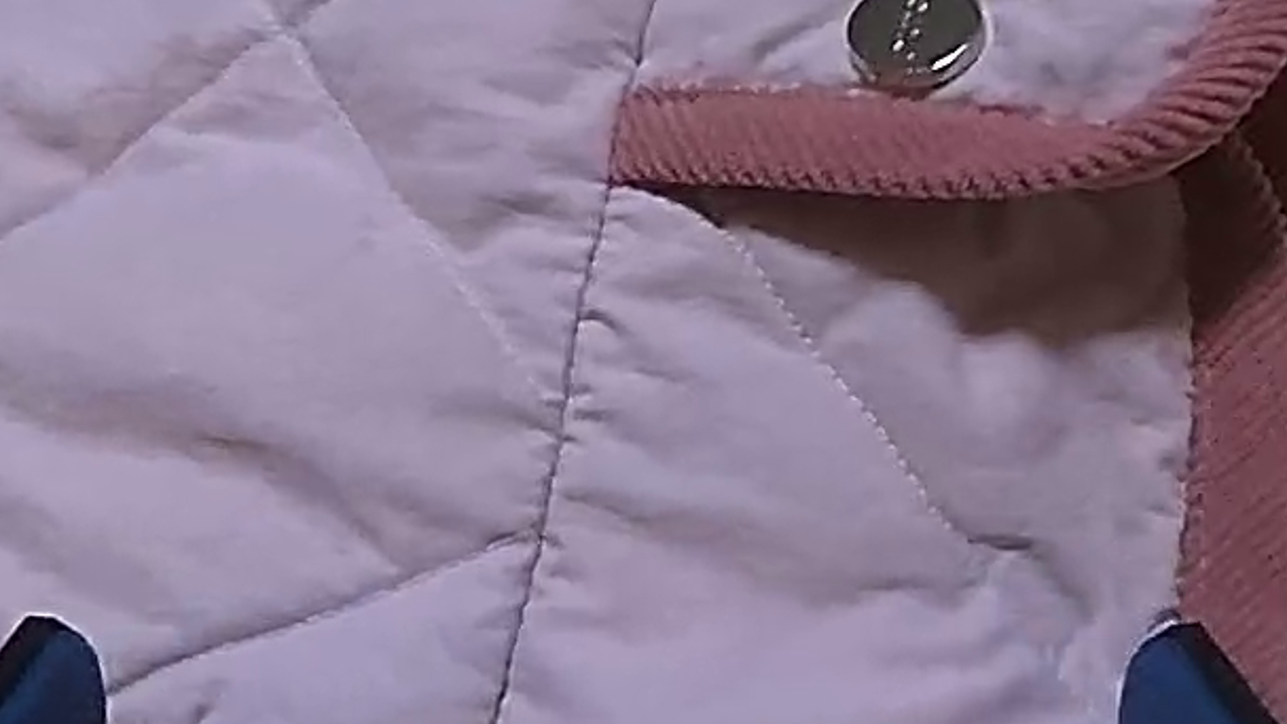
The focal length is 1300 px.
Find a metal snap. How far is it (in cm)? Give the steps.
Location: (917, 30)
Opposite edges: (852, 67), (979, 3)
Size in the image = √((979 − 852)² + (67 − 3)²) = 142 px
True size ≈ 1.5 cm
Distance from the camera = focal length × true size ÷ size in the image = 1300 × 1.5 ÷ 142 = 13.7 cm
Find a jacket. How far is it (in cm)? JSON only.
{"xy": [411, 269], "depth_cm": 14.0}
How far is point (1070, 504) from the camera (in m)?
0.116
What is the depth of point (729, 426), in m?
0.125
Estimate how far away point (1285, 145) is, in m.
0.133
